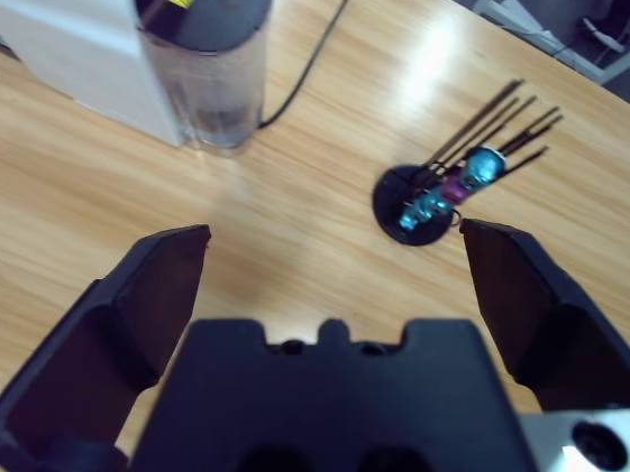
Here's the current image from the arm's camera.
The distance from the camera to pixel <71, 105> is 384 mm.
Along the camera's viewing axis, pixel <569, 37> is 1642 mm out.
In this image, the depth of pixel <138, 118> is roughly 359 mm.
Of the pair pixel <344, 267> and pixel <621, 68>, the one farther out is pixel <621, 68>.
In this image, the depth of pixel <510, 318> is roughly 91 mm.
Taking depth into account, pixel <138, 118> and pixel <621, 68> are 2070 mm apart.
